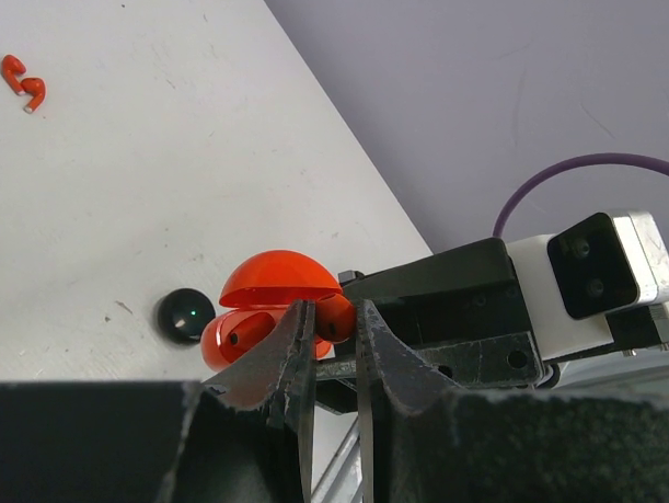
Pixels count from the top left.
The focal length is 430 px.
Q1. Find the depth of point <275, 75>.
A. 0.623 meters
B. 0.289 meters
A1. A

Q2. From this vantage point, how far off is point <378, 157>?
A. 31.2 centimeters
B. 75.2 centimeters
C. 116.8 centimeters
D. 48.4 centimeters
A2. B

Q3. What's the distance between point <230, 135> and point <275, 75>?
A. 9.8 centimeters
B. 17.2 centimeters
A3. B

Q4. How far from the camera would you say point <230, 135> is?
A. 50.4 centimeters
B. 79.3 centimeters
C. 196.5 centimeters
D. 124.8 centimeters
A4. A

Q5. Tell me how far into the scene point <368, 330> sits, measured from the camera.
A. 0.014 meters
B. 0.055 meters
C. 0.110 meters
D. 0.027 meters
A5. C

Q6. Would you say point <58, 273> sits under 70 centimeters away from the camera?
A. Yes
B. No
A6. A

